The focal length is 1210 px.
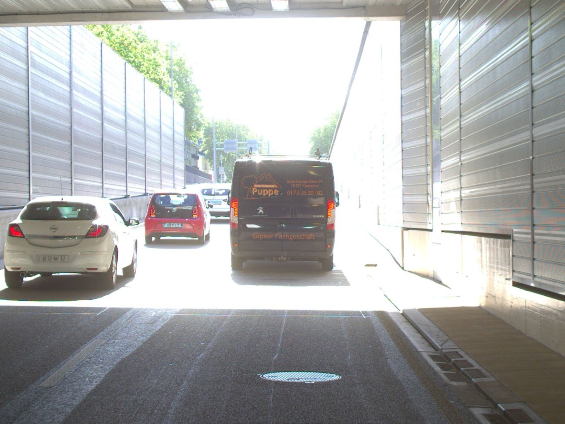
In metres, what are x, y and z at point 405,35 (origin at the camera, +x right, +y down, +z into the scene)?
(2.54, -3.63, 25.08)

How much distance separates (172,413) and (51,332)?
5.06 meters

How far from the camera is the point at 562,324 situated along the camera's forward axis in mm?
11265

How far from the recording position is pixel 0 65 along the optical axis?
82.7 ft

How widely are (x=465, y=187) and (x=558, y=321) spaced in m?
6.39

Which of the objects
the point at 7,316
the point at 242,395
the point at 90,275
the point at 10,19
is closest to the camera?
the point at 242,395

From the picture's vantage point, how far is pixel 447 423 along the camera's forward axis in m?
8.27

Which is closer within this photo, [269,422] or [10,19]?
[269,422]

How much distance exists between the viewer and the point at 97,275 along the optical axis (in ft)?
59.3

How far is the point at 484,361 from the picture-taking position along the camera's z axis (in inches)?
438

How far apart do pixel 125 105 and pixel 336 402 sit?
108ft

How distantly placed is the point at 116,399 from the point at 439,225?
42.1 feet

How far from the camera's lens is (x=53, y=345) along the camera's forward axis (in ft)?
39.0

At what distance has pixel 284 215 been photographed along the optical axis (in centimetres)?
2252

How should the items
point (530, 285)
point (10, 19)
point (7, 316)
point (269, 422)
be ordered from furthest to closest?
point (10, 19)
point (7, 316)
point (530, 285)
point (269, 422)

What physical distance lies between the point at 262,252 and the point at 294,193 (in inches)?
49.2

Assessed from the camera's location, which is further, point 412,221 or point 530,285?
point 412,221

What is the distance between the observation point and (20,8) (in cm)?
2256

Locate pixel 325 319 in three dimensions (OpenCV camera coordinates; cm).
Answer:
(54, 134, 1520)

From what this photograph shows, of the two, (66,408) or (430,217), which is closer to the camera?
(66,408)

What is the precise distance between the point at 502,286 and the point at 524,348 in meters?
2.80

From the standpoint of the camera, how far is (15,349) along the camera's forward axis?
11590 mm

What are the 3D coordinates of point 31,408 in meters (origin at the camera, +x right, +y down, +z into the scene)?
(-1.80, 1.40, 8.66)
